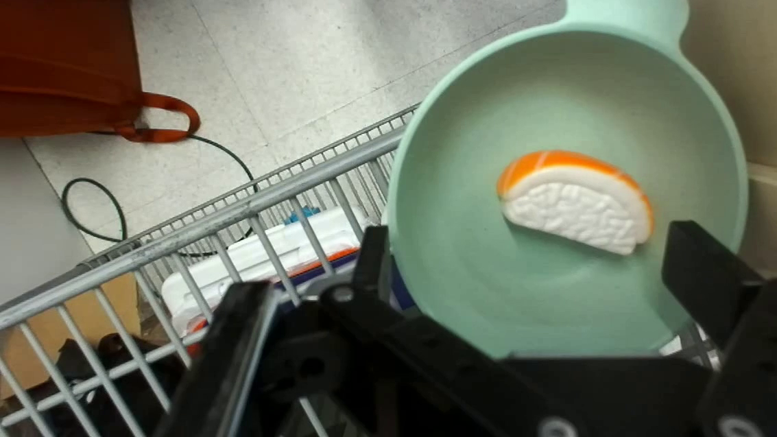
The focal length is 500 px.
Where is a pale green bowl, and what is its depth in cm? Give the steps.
Pixel: (473, 80)
Edge pixels: (476, 51), (685, 327)
Size in pixels = √((685 - 476)² + (327 - 51)²) = 346 px
Physical size ≈ 11.9 cm
Distance = focal length × physical size / size in pixels = 500 × 11.9 / 346 = 17.2 cm
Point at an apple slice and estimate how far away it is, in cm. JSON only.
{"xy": [576, 207], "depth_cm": 18.8}
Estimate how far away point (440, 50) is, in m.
0.894
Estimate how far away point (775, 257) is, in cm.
15.9
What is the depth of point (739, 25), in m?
0.151
